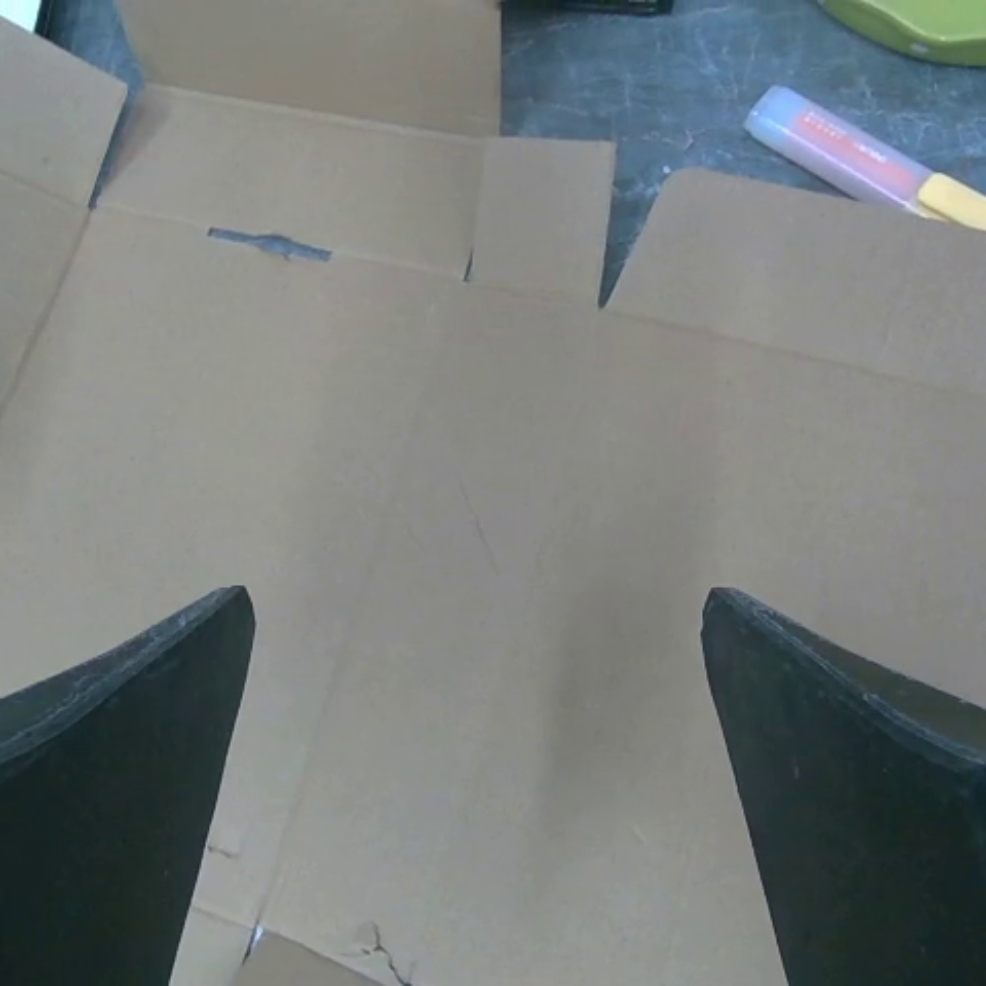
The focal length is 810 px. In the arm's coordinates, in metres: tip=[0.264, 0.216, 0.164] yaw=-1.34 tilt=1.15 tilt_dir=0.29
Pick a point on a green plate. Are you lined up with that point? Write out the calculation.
Green plate: pixel (956, 31)
Spot straight below the gripper: (536, 664)
Gap right in the image ~ 0.177 m
Gap up in the image ~ 0.243 m
Image right, in the arm's axes = (cos(yaw), sin(yaw)) = (cos(-1.34), sin(-1.34)) = (0.229, -0.973)
Image up, in the arm's axes = (-sin(yaw), cos(yaw)) = (0.973, 0.229)
Move = gap right * image right + gap up * image up = 0.177 * (0.229, -0.973) + 0.243 * (0.973, 0.229) = (0.277, -0.117) m
Goal = tip + move = (0.264, 0.216) + (0.277, -0.117) = (0.541, 0.099) m
Length of the move = sqrt(0.277**2 + (-0.117)**2) = 0.301 m
Lined up (within 0.02 m)? 0.301 >= 0.02, so no
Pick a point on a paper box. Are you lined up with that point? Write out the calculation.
Paper box: pixel (317, 368)
Spot straight below the gripper: (536, 664)
Gap right in the image ~ -0.087 m
Gap up in the image ~ 0.121 m
Image right, in the arm's axes = (cos(yaw), sin(yaw)) = (cos(-1.34), sin(-1.34)) = (0.229, -0.973)
Image up, in the arm's axes = (-sin(yaw), cos(yaw)) = (0.973, 0.229)
Move = gap right * image right + gap up * image up = -0.087 * (0.229, -0.973) + 0.121 * (0.973, 0.229) = (0.098, 0.112) m
Goal = tip + move = (0.264, 0.216) + (0.098, 0.112) = (0.362, 0.328) m
Length of the move = sqrt(0.098**2 + 0.112**2) = 0.149 m
Lined up (within 0.02 m)? 0.149 >= 0.02, so no
